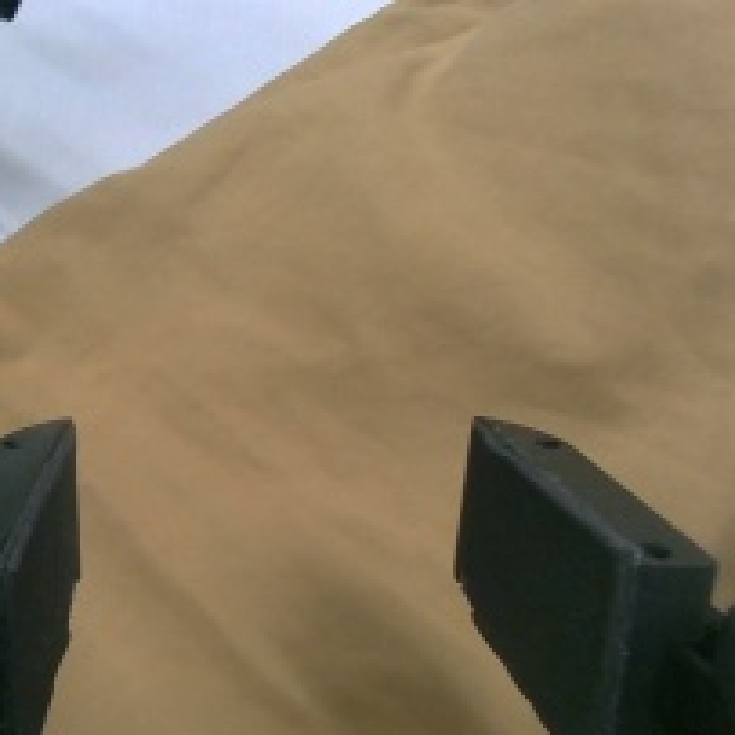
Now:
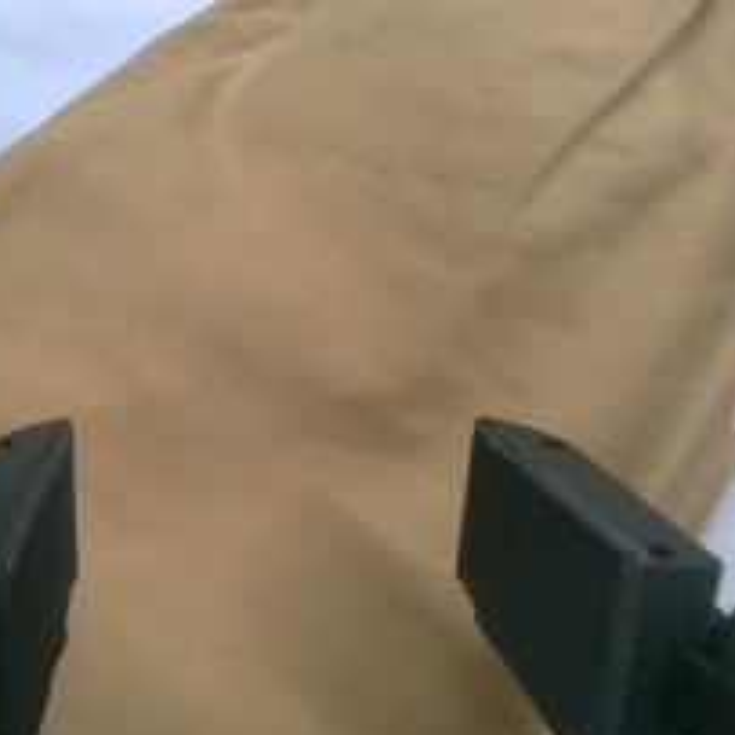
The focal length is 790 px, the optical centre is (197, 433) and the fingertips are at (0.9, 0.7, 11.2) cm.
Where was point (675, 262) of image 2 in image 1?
out of view
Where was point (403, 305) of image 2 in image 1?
[616, 283]
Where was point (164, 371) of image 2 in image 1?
[382, 332]
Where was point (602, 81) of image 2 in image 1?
out of view
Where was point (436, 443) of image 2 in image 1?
[644, 412]
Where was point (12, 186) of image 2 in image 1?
[230, 154]
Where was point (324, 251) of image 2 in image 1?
[535, 230]
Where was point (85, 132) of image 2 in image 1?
[292, 108]
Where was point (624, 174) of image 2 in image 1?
out of view
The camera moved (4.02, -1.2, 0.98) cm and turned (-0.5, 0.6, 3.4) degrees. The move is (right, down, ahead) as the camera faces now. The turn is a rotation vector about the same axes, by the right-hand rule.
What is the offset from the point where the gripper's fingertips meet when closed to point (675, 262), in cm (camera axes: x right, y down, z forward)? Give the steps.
Match in image 1: out of view, so can't triangulate
Estimated depth ~ 13.5 cm
Right of the camera = (x - centre x) * depth / focal length = (675 - 197) * 13.5 / 790 = 8.2 cm
Down from the camera = (y - centre y) * depth / focal length = (262 - 433) * 13.5 / 790 = -2.9 cm
From the fingertips = (right, down, depth) - fingertips = (8.2, -2.9, 13.5) - (0.9, 0.7, 11.2) = (7.3, -3.6, 2.3) cm
Between the fingers? no
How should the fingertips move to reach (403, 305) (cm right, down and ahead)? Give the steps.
Match in image 1: (616, 283)
Lens distortion: small
With the camera's turn undone = (616, 283) rotated by (0.5, -0.6, -3.4) degrees = (596, 252)
Parallax in x = 596 - 403 = 193 px
Pixels from centre = 596 - 197 = 399 px
Depth = (focal length * move right - pixels from centre * move ahead) / parallax = (790 * 4.02 - 399 * 0.98) / 193 = (3175.8 - 391.02) / 193 = 2784.78 / 193 = 14.4 cm
Right of the camera = (x - centre x) * depth / focal length = (403 - 197) * 14.4 / 790 = 3.8 cm
Down from the camera = (y - centre y) * depth / focal length = (305 - 433) * 14.4 / 790 = -2.3 cm
From the fingertips = (right, down, depth) - fingertips = (3.8, -2.3, 14.4) - (0.9, 0.7, 11.2) = (2.9, -3.0, 3.2) cm
Between the fingers? no
